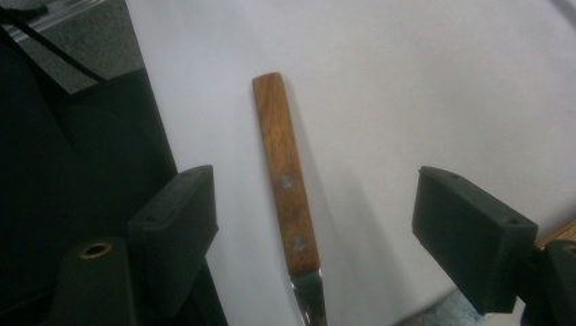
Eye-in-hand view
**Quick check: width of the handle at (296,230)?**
approximately 14 millimetres

